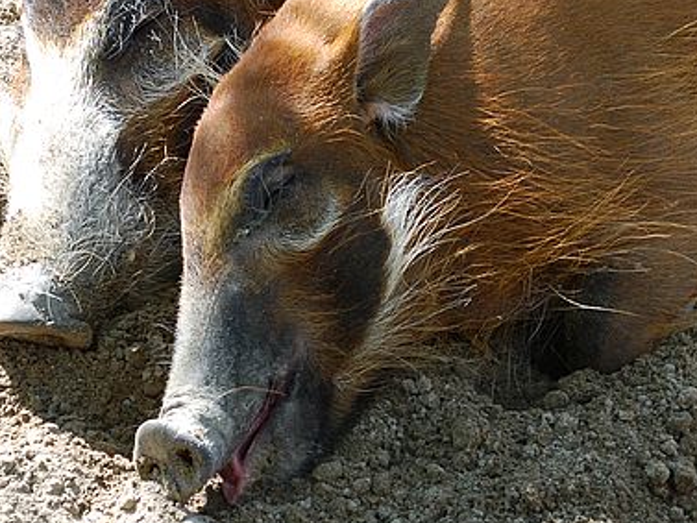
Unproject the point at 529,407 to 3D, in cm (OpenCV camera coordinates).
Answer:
(38, 31, 407)

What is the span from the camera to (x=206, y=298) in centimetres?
389

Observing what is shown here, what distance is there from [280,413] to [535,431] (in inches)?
20.3

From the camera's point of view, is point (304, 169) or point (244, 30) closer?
point (304, 169)

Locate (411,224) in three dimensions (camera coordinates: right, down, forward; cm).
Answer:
(13, -8, 394)

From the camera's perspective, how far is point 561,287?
165 inches

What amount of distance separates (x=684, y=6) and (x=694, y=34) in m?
0.06

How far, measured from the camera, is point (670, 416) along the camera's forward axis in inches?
153

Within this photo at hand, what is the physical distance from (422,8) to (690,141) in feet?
2.31

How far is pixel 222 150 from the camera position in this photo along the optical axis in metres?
3.89

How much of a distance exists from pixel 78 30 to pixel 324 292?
0.98 meters

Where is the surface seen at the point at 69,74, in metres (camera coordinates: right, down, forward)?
(-0.64, -0.43, 4.45)

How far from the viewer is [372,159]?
12.8 feet

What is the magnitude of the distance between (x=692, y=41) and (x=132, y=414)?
1.46 meters

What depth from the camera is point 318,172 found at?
3.87m

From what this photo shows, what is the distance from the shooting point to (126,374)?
13.9 ft

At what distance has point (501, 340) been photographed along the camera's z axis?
13.9 ft

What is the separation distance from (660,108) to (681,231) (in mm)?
273

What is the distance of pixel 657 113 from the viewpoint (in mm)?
4139

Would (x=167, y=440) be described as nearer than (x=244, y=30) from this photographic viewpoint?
Yes
